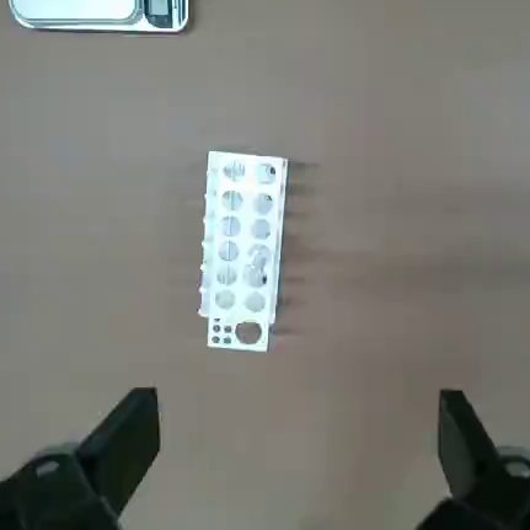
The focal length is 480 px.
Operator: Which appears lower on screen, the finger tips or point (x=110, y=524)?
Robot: point (x=110, y=524)
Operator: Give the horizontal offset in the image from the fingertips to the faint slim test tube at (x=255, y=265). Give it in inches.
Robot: 3.1 inches to the left
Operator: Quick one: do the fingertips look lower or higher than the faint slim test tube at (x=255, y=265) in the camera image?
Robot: lower
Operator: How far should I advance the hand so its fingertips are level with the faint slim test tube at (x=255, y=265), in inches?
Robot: 14.9 inches
